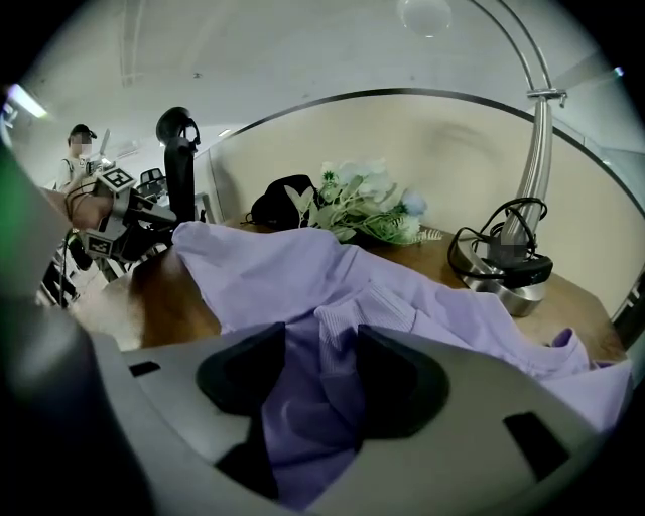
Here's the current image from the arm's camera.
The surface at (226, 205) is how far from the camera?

29.1 inches.

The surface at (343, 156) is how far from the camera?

12.0 inches.

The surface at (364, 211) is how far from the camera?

7.5 inches.

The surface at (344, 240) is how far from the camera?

8.1 inches.

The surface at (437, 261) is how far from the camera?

7.0 inches.

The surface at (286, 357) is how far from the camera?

3.6 inches.

